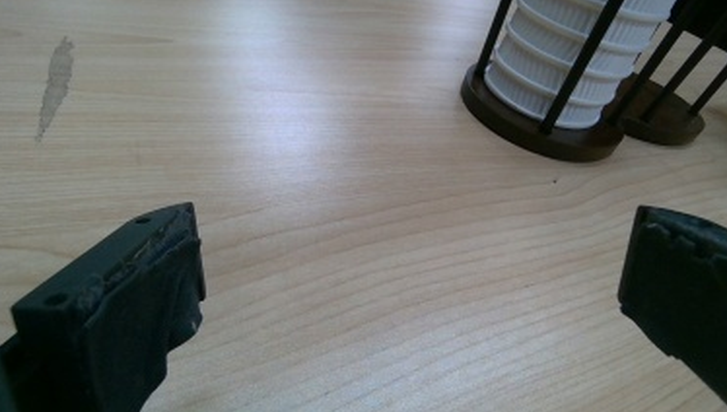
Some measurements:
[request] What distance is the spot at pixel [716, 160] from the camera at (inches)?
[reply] The depth is 11.7 inches.
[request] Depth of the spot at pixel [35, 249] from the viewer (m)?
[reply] About 0.135 metres.
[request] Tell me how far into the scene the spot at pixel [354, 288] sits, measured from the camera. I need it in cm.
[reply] It's about 15.0 centimetres away.
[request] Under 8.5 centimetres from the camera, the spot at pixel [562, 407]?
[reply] Nope.
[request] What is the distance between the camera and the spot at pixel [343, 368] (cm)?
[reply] Its depth is about 12.7 centimetres.
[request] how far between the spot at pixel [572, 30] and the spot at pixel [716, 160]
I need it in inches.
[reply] About 6.9 inches apart.
